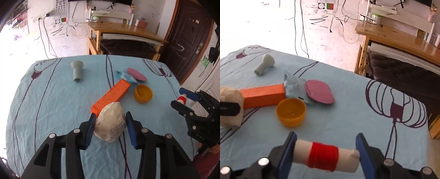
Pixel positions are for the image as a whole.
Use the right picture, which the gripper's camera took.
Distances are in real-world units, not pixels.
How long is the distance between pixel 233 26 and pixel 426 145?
2.632 m

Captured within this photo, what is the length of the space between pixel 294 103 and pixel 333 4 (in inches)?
56.39

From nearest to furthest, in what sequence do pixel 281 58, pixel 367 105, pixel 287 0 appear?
pixel 367 105 → pixel 281 58 → pixel 287 0

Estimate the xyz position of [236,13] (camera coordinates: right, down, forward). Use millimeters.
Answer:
(-1483, -1282, 1570)

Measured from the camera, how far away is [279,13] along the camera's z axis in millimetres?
1447

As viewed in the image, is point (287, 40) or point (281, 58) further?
point (287, 40)

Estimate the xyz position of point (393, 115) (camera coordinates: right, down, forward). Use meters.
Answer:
(0.110, 0.042, 0.213)

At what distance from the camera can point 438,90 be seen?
851mm

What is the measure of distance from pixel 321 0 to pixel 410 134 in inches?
59.67

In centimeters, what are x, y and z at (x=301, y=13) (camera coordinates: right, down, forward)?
(-31.5, -88.6, 139.2)

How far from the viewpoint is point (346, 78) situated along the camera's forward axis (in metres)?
0.281

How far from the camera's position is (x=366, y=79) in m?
0.287

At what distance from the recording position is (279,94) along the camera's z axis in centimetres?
19.5

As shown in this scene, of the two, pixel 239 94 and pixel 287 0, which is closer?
pixel 239 94

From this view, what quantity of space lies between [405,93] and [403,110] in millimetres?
791

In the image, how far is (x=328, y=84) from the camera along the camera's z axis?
0.261m

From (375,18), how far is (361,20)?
13.8cm

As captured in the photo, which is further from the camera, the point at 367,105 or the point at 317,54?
the point at 317,54

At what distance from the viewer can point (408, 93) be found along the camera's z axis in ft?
2.915

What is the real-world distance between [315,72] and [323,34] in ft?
4.367

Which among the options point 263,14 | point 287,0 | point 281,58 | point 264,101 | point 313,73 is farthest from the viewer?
point 263,14

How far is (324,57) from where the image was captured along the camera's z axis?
5.392 feet

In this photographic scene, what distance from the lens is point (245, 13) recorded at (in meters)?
1.547
